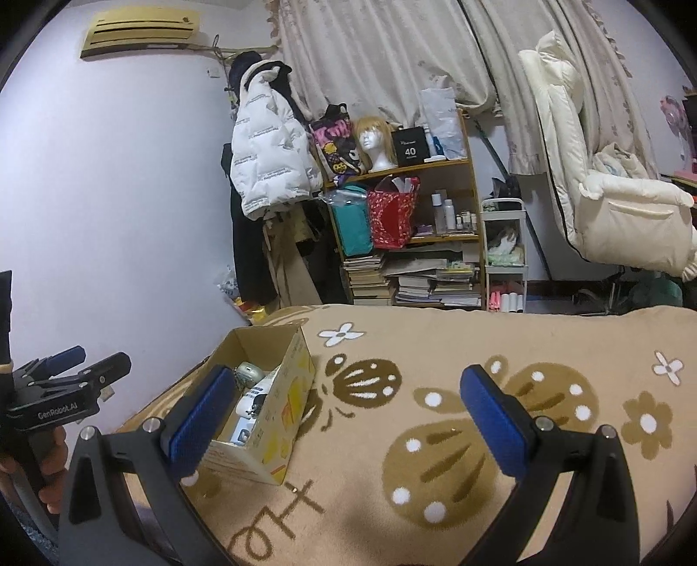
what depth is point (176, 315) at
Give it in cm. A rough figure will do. In camera coordinates, point (176, 315) has a depth of 119 centimeters.
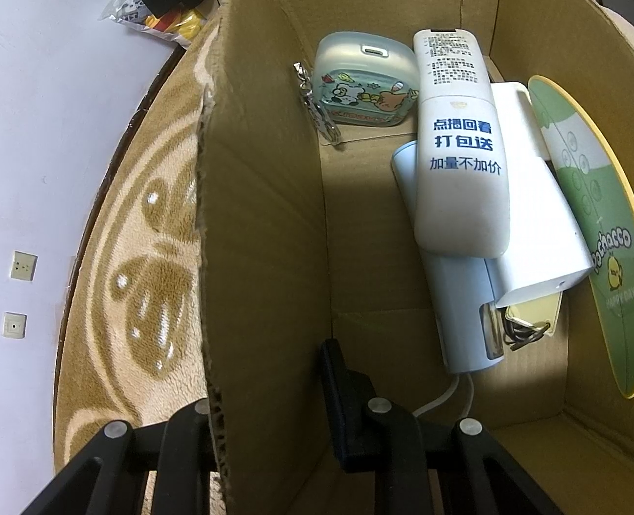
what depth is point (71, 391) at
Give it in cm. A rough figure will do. In camera coordinates, point (71, 391) has a depth of 23 centimeters.
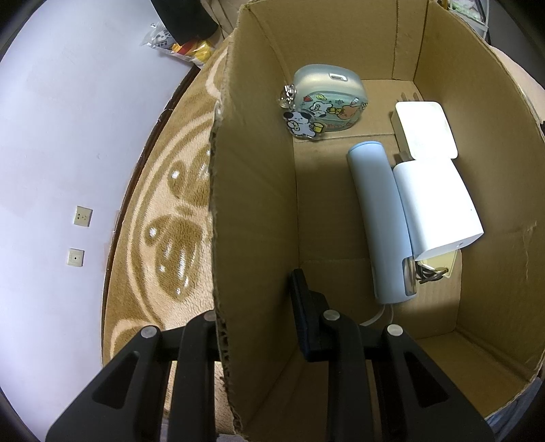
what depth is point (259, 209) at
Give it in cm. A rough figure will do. In camera coordinates, point (259, 209) has a depth of 10 centimeters.
